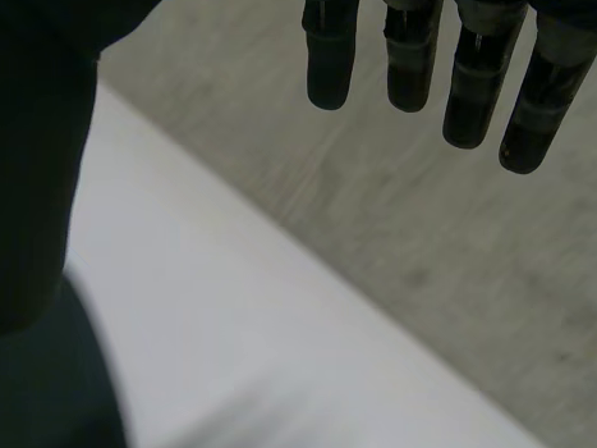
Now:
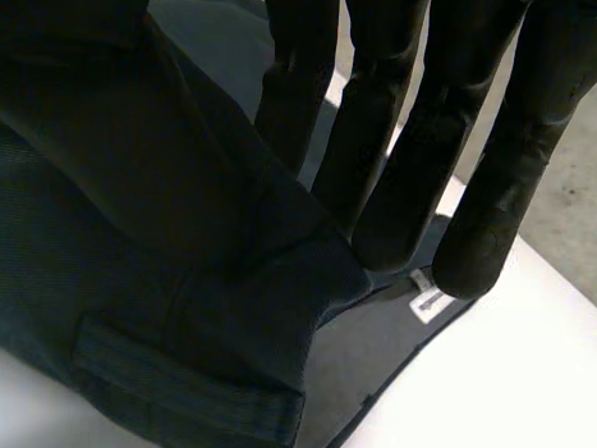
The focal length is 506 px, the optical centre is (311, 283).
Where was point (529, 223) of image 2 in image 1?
[391, 301]
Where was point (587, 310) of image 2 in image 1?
[443, 379]
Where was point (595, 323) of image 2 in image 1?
[448, 391]
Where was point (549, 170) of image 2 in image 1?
[400, 255]
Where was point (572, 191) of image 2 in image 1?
[421, 272]
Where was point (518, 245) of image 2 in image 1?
[380, 324]
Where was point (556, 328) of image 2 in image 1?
[403, 407]
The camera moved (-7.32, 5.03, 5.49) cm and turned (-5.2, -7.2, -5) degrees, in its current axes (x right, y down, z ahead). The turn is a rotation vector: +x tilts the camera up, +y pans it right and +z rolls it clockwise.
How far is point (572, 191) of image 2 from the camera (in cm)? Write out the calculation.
Match in image 1: (421, 272)
Lens distortion: small
With the camera's turn undone = (421, 272) rotated by (5.2, 7.2, 5) degrees = (493, 238)
Disparity in x = 493 − 572 = -79 px
Pixels from centre = 493 − 311 = 182 px
Depth = (focal length × move right − pixels from centre × move ahead) / disparity = (506 × (-7.32) − 182 × 5.49) / (-79) = (-3703.92 − 999.18) / (-79) = -4703.1 / (-79) = 59.5 cm
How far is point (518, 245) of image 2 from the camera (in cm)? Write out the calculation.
Match in image 1: (380, 324)
Lens distortion: small
With the camera's turn undone = (380, 324) rotated by (5.2, 7.2, 5) degrees = (444, 287)
Disparity in x = 444 − 518 = -74 px
Pixels from centre = 444 − 311 = 133 px
Depth = (focal length × move right − pixels from centre × move ahead) / disparity = (506 × (-7.32) − 133 × 5.49) / (-74) = (-3703.92 − 730.17) / (-74) = -4434.09 / (-74) = 59.9 cm
